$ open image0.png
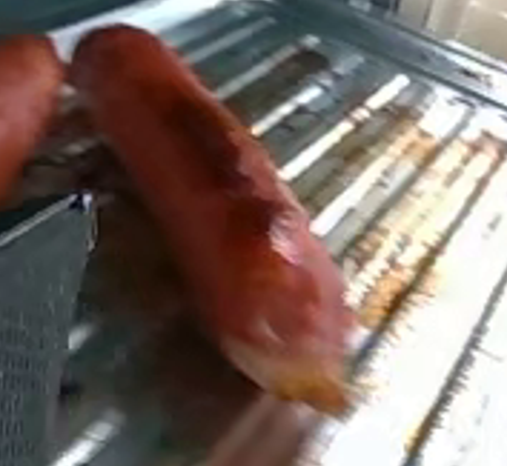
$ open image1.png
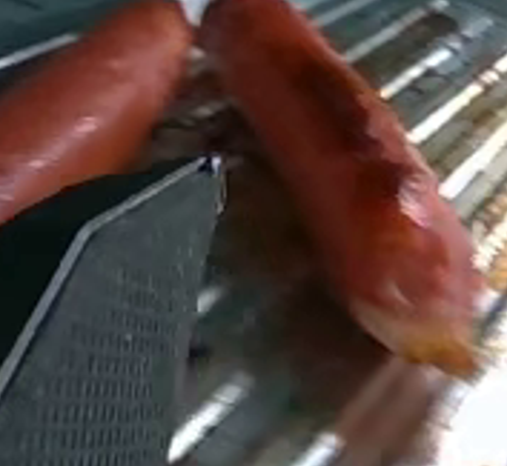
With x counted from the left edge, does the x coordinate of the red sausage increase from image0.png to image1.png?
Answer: Yes
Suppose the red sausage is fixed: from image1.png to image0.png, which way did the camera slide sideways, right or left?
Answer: Right
